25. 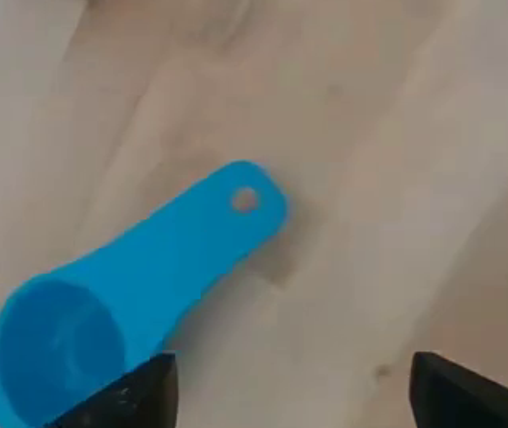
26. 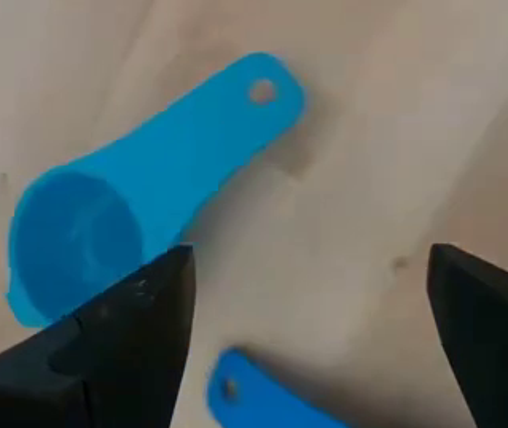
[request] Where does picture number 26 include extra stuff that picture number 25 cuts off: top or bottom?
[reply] Bottom.
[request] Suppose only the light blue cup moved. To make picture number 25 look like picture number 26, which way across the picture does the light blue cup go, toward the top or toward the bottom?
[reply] Toward the top.
